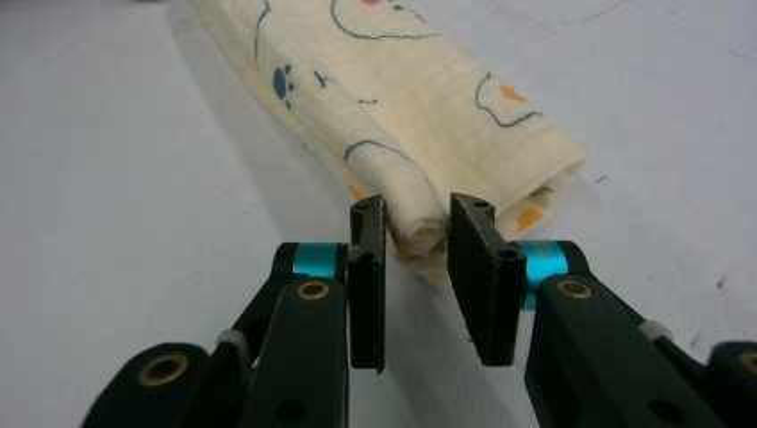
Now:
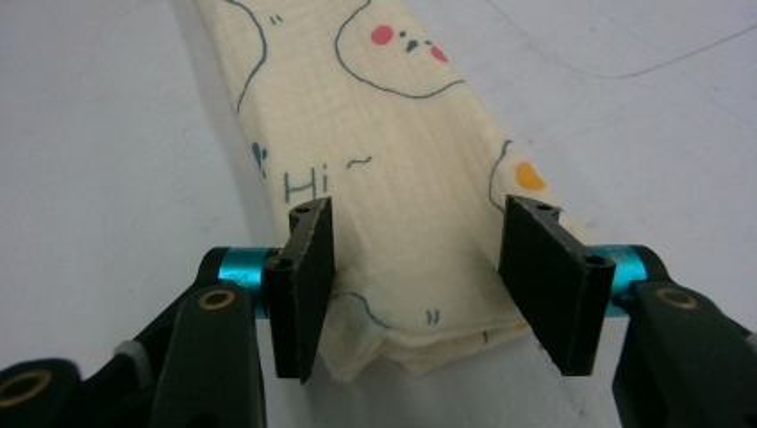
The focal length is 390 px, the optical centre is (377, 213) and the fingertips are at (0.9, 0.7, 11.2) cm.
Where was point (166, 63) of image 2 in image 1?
[186, 88]
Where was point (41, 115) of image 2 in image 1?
[92, 150]
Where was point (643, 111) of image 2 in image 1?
[608, 44]
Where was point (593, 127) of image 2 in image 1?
[566, 66]
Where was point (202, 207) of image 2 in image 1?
[241, 196]
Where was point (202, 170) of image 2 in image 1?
[234, 167]
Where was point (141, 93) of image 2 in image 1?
[171, 116]
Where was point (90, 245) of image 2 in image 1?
[154, 243]
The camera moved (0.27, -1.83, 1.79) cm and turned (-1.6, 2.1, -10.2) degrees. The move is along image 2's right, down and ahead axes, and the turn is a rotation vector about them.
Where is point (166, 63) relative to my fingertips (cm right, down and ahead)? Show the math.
In image 1: (186, 88)
Lens distortion: small
Without the rotation = (186, 88) rotated by (1.6, -2.1, 10.2) degrees = (193, 39)
Parallax in x = 193 - 166 = 27 px
Pixels from centre = 193 - 377 = -184 px
Depth = (focal length · move right - pixels from centre · move ahead) / parallax = (390 · 0.27 - (-184) · 1.79) / 27 = (105.3 - (-329.36)) / 27 = 434.66 / 27 = 16.1 cm
Right of the camera = (x - centre x) · depth / focal length = (166 - 377) · 16.1 / 390 = -8.7 cm
Down from the camera = (y - centre y) · depth / focal length = (63 - 213) · 16.1 / 390 = -6.2 cm
From the fingertips = (right, down, depth) - fingertips = (-8.7, -6.2, 16.1) - (0.9, 0.7, 11.2) = (-9.6, -6.9, 4.9) cm
Between the fingers? no
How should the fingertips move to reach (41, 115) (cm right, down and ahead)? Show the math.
In image 1: (92, 150)
Lens distortion: small
Without the rotation = (92, 150) rotated by (1.6, -2.1, 10.2) degrees = (85, 84)
Parallax in x = 85 - 41 = 44 px
Pixels from centre = 85 - 377 = -292 px
Depth = (focal length · move right - pixels from centre · move ahead) / parallax = (390 · 0.27 - (-292) · 1.79) / 44 = (105.3 - (-522.68)) / 44 = 627.98 / 44 = 14.3 cm
Right of the camera ≈ -12.5 cm
Down from the camera ≈ -3.7 cm
From the fingertips = (right, down, depth) - fingertips = (-12.5, -3.7, 14.3) - (0.9, 0.7, 11.2) = (-13.4, -4.4, 3.1) cm
Between the fingers? no
